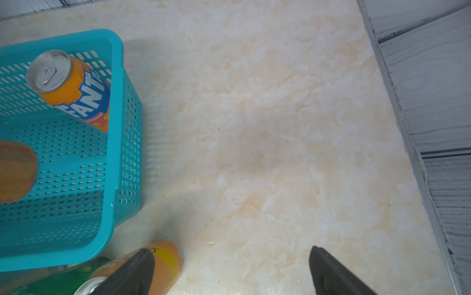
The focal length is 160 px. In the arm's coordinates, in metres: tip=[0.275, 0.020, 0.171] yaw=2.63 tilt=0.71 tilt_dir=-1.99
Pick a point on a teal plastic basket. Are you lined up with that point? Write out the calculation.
Teal plastic basket: pixel (58, 225)
Going straight down, the gripper lands at: (241, 219)
Error right in the picture ~ -0.287 m
Error up in the picture ~ -0.010 m
Picture right, in the arm's axes = (cos(yaw), sin(yaw)) = (cos(2.63), sin(2.63)) = (-0.872, 0.490)
Picture up, in the arm's axes = (-sin(yaw), cos(yaw)) = (-0.490, -0.872)
Move = error right * picture right + error up * picture up = -0.287 * (-0.872, 0.490) + (-0.010) * (-0.490, -0.872) = (0.255, -0.132) m
New position = tip + move = (0.275, 0.020) + (0.255, -0.132) = (0.530, -0.112) m
Distance to move = sqrt(0.255**2 + (-0.132)**2) = 0.287 m
Lined up (within 0.02 m)? 0.287 >= 0.02, so no
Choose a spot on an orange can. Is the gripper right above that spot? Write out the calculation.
Orange can: pixel (64, 81)
Going straight down, the gripper lands at: (241, 219)
Error right in the picture ~ -0.198 m
Error up in the picture ~ 0.149 m
Picture right, in the arm's axes = (cos(yaw), sin(yaw)) = (cos(2.63), sin(2.63)) = (-0.872, 0.490)
Picture up, in the arm's axes = (-sin(yaw), cos(yaw)) = (-0.490, -0.872)
Move = error right * picture right + error up * picture up = -0.198 * (-0.872, 0.490) + 0.149 * (-0.490, -0.872) = (0.100, -0.227) m
New position = tip + move = (0.275, 0.020) + (0.100, -0.227) = (0.375, -0.207) m
Distance to move = sqrt(0.100**2 + (-0.227)**2) = 0.248 m
Lined up (within 0.02 m)? 0.248 >= 0.02, so no
